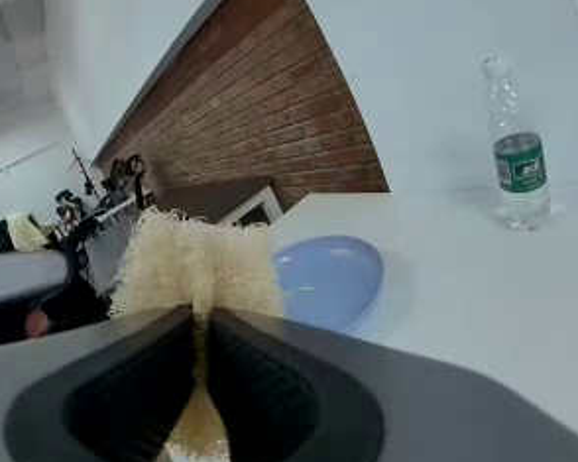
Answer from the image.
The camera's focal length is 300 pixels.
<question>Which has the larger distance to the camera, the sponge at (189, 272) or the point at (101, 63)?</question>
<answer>the point at (101, 63)</answer>
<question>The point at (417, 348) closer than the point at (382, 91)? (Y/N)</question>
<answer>Y</answer>
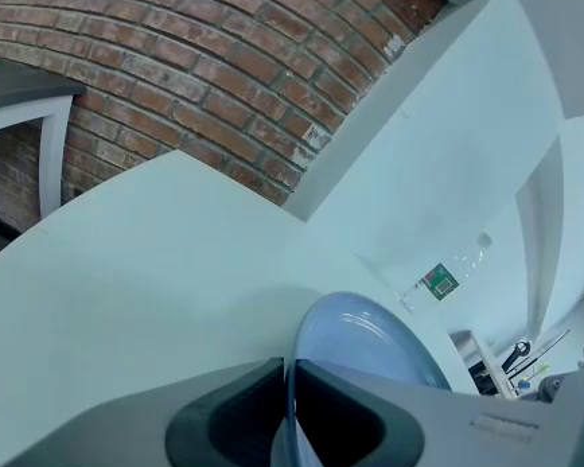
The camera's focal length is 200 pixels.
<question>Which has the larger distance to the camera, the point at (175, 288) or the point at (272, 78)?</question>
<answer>the point at (272, 78)</answer>
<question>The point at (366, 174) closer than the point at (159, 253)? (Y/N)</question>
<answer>N</answer>
